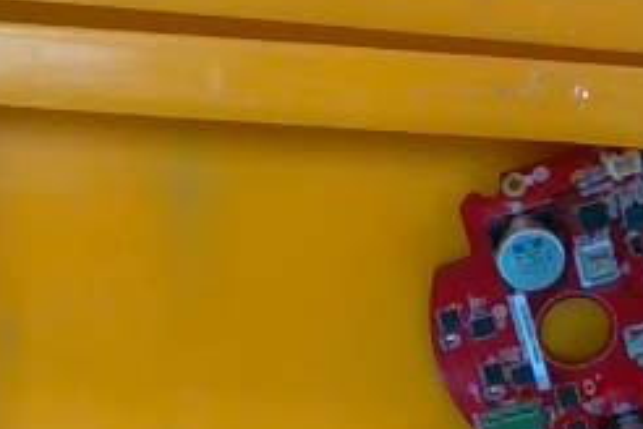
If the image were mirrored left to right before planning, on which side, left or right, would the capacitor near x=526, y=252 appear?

left

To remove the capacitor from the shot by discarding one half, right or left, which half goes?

right

